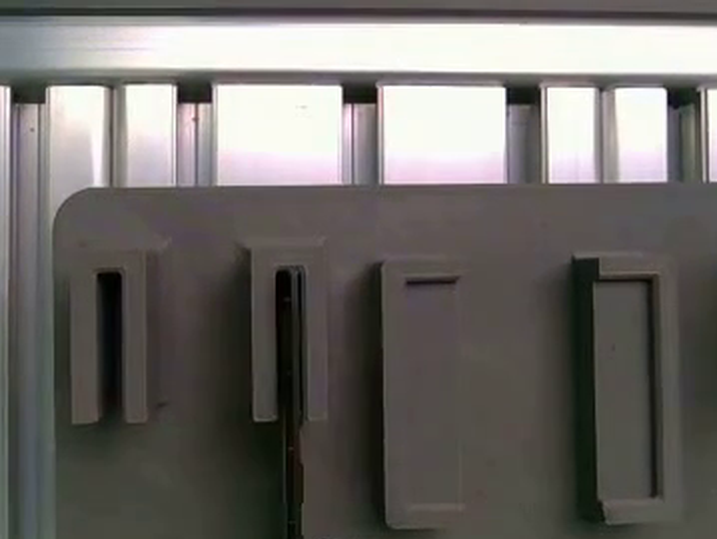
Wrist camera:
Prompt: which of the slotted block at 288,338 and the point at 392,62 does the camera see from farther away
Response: point at 392,62

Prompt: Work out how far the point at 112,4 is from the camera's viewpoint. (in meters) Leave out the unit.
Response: 0.181

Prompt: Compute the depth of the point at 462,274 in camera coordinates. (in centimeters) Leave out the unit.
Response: 18.4

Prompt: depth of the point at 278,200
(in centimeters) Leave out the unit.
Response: 18.1

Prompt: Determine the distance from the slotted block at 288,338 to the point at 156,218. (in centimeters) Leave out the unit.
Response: 4.3

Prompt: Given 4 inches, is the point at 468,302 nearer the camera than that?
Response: No.

